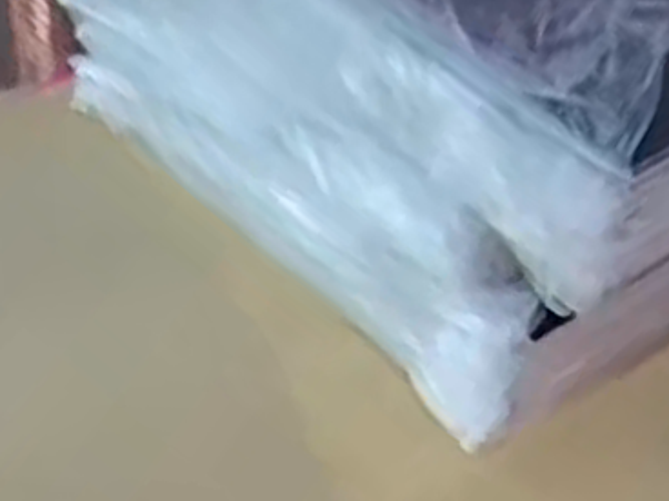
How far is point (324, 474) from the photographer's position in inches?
28.68

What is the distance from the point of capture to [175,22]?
875 mm

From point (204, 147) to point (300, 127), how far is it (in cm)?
10.2

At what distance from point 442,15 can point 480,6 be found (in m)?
0.025

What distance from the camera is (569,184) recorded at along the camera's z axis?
66.6cm

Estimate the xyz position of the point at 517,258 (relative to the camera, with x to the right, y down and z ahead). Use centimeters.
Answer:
(9.4, 0.4, 71.3)

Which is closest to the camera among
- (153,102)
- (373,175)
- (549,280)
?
(549,280)

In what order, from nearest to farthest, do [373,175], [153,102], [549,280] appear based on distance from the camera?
[549,280] → [373,175] → [153,102]

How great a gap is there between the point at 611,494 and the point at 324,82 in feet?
0.907

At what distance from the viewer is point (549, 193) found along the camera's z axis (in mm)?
673

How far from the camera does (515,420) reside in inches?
29.33

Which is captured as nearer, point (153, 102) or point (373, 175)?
point (373, 175)

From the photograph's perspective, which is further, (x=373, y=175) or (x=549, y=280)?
(x=373, y=175)

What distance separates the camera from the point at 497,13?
745 millimetres

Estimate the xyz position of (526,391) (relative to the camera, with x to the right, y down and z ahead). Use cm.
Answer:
(10.4, 7.6, 74.8)

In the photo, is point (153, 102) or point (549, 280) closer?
point (549, 280)

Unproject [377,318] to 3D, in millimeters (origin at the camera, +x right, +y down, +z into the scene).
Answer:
(25, 40, 818)

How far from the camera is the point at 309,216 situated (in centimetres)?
83.7

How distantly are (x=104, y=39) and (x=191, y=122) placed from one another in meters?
0.098

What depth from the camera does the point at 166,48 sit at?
2.944 feet

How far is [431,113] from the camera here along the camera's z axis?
2.366 ft

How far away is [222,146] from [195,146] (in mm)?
33

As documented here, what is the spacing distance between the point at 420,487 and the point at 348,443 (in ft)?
0.150
